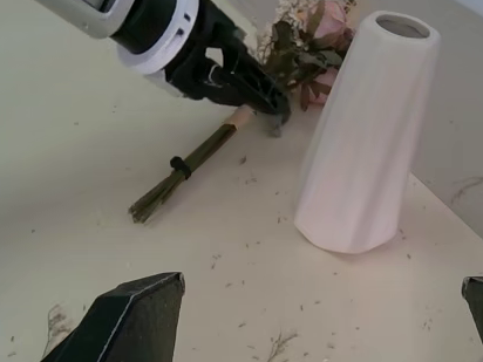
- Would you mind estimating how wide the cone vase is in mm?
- 57 mm
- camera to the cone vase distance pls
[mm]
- 255 mm
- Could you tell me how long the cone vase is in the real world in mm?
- 144 mm
